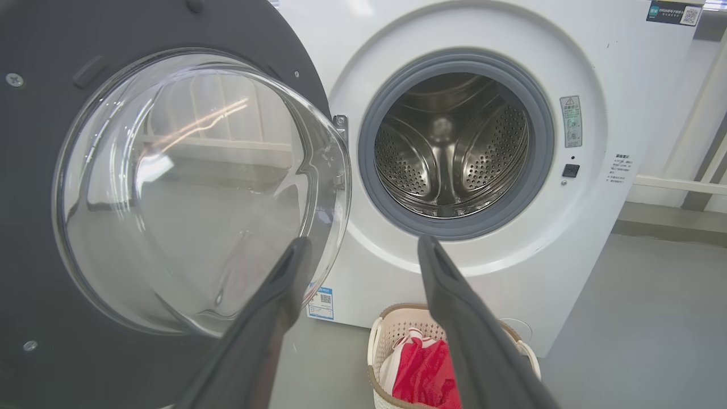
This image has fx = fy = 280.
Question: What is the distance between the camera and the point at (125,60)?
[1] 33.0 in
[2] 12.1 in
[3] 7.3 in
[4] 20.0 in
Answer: [3]

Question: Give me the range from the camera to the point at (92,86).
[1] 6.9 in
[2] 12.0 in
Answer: [1]

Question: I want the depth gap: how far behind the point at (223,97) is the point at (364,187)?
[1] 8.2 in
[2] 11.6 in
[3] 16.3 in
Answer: [2]

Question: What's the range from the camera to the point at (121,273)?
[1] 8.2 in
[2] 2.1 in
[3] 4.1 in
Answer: [1]

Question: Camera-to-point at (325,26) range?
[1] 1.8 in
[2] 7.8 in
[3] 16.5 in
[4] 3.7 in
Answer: [3]

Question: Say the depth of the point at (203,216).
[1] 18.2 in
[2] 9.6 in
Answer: [2]

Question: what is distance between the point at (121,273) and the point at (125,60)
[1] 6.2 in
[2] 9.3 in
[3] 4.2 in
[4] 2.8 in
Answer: [1]

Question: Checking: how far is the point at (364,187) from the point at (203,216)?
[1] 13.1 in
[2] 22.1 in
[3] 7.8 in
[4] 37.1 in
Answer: [1]

